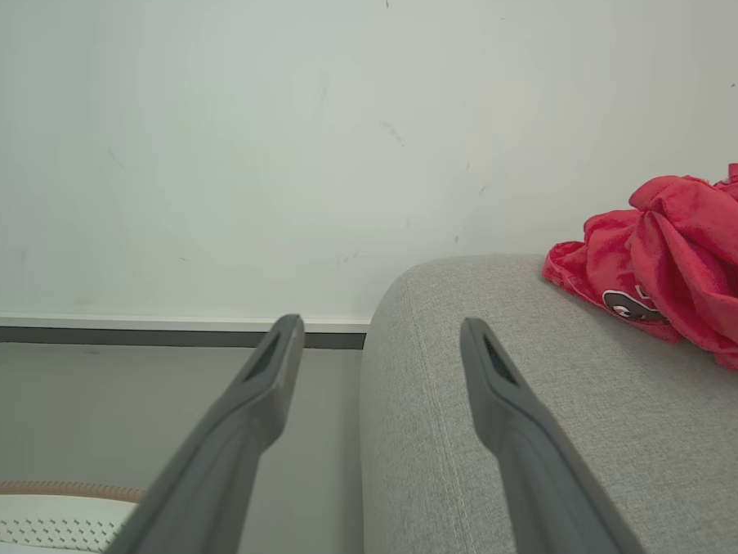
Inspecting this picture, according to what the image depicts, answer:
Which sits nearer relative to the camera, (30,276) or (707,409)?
(707,409)

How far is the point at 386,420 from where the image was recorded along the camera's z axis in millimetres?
327

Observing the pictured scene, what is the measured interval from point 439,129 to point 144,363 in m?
0.682

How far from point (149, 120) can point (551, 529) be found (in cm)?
71.0

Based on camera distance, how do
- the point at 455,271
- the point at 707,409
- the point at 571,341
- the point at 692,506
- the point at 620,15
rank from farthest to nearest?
the point at 620,15, the point at 455,271, the point at 571,341, the point at 707,409, the point at 692,506

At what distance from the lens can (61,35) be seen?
55.3 centimetres

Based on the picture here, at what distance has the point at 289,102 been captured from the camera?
601mm

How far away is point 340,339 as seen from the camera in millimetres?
808

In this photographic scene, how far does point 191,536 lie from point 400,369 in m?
0.300

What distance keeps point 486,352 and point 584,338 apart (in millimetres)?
260

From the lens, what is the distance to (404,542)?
23.7 cm

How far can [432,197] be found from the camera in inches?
26.53

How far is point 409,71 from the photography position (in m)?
0.583

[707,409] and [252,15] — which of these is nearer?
[707,409]

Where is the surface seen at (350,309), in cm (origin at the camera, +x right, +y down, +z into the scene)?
(-3.8, 6.4, 77.9)

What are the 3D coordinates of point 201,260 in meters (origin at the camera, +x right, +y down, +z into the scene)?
(-0.299, -0.029, 0.721)

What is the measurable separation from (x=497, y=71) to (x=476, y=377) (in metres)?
0.614

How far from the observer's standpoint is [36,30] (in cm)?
55.0

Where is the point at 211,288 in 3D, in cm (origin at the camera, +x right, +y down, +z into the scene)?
(-29.4, 2.2, 75.0)

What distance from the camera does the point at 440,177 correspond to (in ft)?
2.158

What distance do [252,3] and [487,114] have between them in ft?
1.177

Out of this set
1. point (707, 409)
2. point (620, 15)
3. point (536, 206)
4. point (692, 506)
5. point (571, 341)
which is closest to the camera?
point (692, 506)
